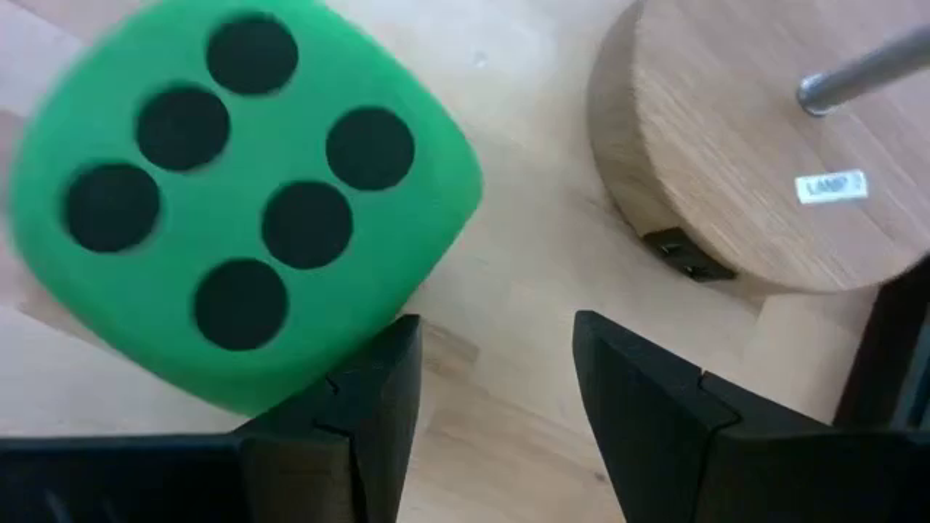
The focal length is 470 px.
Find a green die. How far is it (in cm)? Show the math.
Position in the image: (247, 193)
Opposite edges: (78, 66), (396, 313)
Size in pixels = √((396 - 78)² + (313 - 66)²) = 403 px
Physical size ≈ 7.5 cm
Depth = focal length × physical size / size in pixels = 470 × 7.5 / 403 = 8.7 cm
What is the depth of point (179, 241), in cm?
8.7
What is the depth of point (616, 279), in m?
0.183
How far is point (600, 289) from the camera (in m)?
0.182
